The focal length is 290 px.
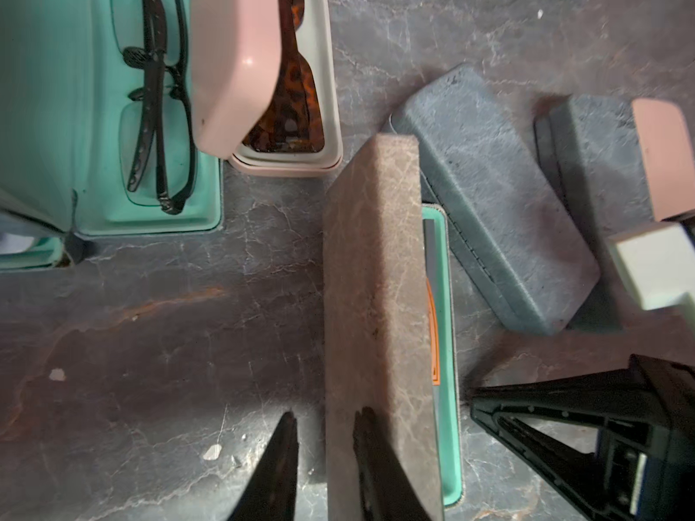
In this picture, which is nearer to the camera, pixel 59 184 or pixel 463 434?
pixel 59 184

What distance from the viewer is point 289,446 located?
78 mm

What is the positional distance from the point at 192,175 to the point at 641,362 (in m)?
0.241

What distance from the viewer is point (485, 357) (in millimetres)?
209

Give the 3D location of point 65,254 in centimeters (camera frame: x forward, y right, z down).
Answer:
(12.1, -12.5, -0.3)

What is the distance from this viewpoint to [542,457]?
163mm

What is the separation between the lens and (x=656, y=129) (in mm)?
250

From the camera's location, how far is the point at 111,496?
0.129 metres

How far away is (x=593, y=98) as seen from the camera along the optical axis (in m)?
0.224

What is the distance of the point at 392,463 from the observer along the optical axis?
2.82 inches

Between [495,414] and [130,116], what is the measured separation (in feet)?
0.828

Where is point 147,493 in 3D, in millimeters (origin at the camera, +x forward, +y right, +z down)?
(134, -96, 104)

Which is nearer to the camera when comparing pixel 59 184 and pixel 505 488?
pixel 59 184

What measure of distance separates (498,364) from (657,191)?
0.591 feet

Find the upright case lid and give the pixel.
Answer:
(374, 293)

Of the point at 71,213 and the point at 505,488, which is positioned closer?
the point at 71,213

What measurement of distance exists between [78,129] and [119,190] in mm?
28

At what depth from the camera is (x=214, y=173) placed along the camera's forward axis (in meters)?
0.147
